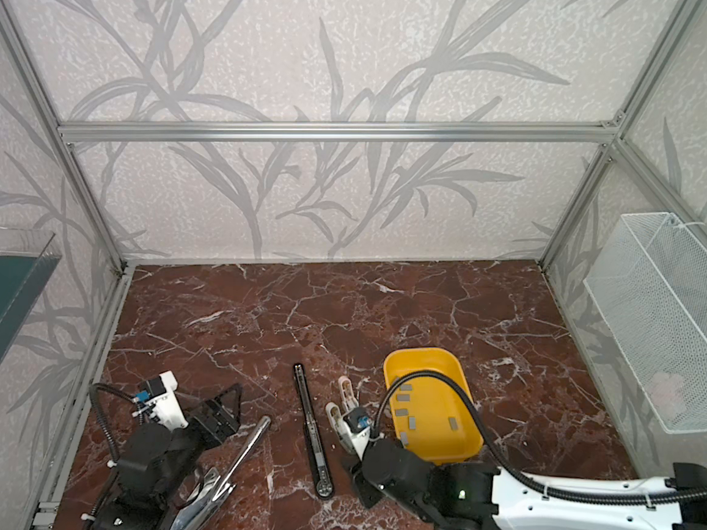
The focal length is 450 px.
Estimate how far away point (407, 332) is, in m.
1.09
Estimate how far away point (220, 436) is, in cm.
68.6
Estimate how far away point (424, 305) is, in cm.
114.7
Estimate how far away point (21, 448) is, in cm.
87.9
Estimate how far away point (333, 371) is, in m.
1.02
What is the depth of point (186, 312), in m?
1.13
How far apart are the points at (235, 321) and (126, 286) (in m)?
0.34
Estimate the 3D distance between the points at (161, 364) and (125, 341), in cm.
11.4
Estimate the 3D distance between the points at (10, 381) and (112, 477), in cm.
41.7
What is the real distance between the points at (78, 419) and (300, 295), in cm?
57.8
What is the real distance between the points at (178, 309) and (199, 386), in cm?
24.3
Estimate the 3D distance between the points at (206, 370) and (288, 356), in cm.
19.0
